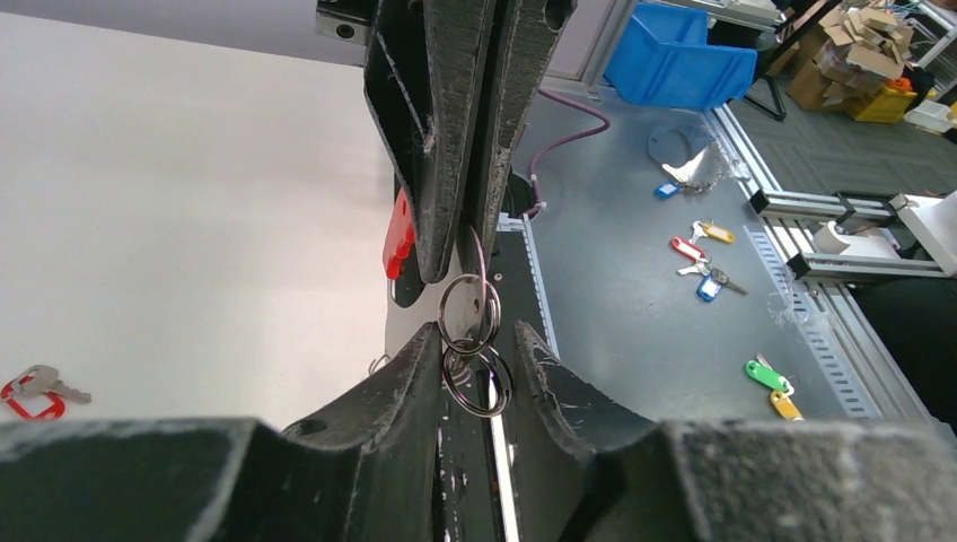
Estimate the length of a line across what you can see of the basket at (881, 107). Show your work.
Physical span ≈ 37.4 cm
Edge pixels: (849, 104), (909, 104)
Apparent span = 909 − 849 = 60 px
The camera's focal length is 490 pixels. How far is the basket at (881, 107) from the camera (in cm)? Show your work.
Depth = focal length × physical span ÷ apparent span = 490 × 37.4 ÷ 60 = 305.4 cm
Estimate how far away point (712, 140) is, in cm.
80.8
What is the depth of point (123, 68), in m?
0.590
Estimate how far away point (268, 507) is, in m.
0.036
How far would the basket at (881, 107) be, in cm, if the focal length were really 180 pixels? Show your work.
Depth = focal length × physical span ÷ apparent span = 180 × 37.4 ÷ 60 = 112.2 cm
